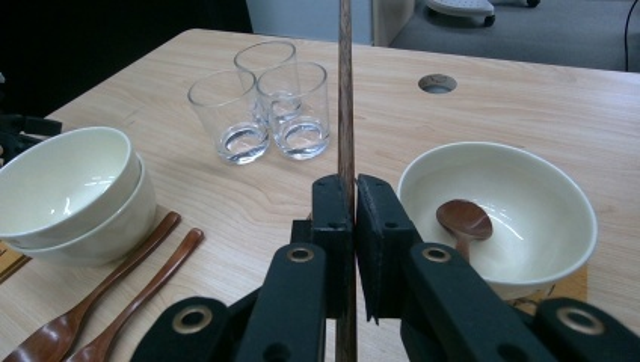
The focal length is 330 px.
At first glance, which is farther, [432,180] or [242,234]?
[242,234]

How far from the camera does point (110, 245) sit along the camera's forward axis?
0.276m

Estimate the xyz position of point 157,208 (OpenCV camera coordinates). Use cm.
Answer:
(-17.3, 3.0, 35.1)

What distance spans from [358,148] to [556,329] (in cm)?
32.7

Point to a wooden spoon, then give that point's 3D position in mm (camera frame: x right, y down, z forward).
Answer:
(464, 220), at (114, 32, 257)

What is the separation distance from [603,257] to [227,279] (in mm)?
301

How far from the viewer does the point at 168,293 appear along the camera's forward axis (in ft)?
0.918

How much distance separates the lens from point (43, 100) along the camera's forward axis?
1.133 metres

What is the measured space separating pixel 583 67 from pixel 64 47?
6.762 ft

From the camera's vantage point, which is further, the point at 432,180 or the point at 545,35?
the point at 545,35

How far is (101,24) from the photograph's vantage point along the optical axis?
1.250 m

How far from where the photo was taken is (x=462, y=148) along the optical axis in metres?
0.258

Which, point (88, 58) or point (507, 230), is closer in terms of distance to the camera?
point (507, 230)

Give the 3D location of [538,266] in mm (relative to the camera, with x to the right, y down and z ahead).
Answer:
(155, 60, 230)

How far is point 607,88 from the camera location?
0.388m

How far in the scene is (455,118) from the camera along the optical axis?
1.268ft

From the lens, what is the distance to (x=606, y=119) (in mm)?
352

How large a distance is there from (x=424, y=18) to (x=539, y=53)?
0.681 m
